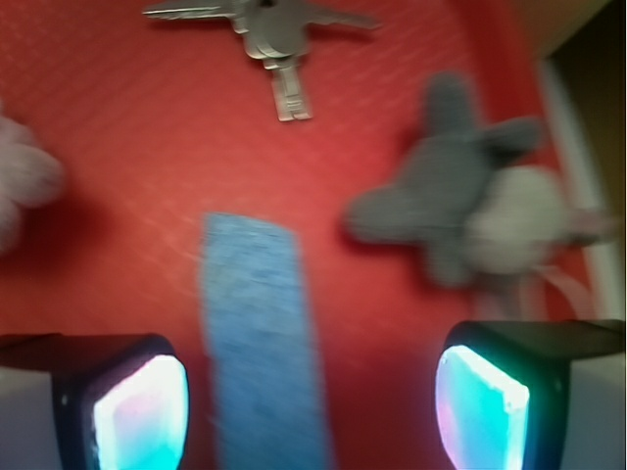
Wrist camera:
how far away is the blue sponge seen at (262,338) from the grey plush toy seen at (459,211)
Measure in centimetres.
~6.7cm
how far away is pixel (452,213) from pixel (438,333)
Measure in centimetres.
~4.4cm
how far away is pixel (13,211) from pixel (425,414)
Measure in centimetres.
~12.9cm
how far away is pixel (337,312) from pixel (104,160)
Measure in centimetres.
~9.1cm
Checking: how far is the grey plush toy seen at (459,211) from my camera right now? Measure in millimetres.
~95mm
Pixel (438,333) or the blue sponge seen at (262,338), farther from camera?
pixel (438,333)
